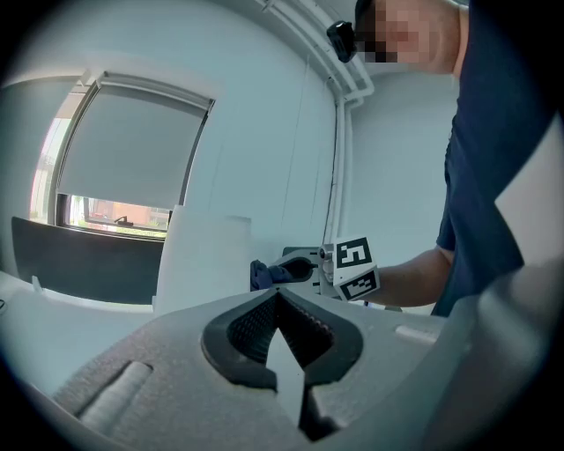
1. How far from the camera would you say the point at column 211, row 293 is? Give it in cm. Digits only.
15.4
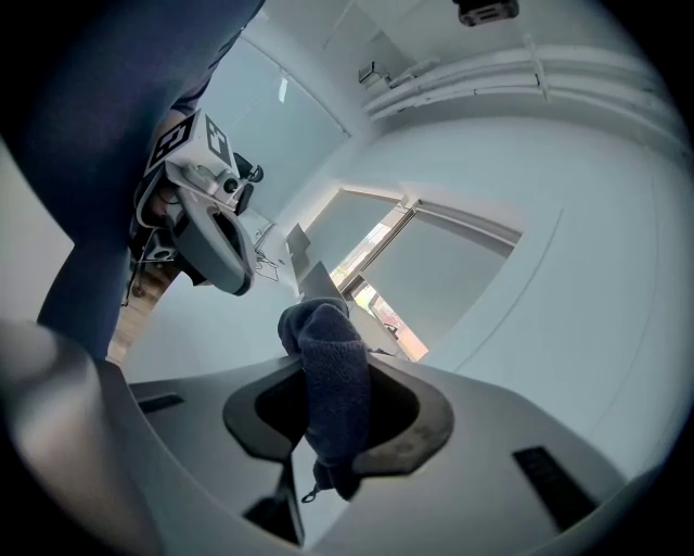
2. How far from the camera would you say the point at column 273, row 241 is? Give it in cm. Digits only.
152.0
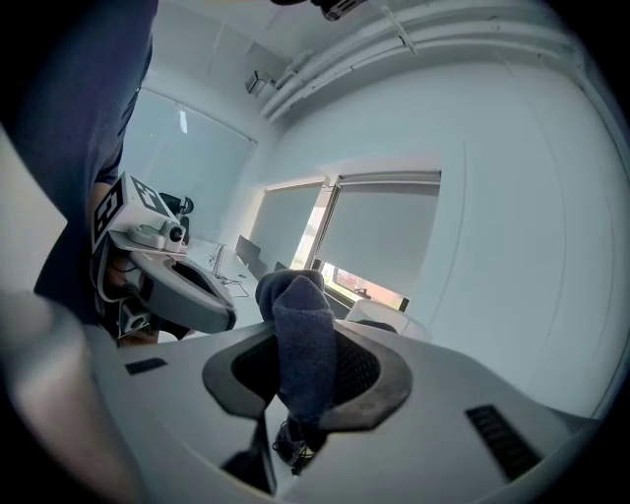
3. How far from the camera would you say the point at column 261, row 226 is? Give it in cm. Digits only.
184.6
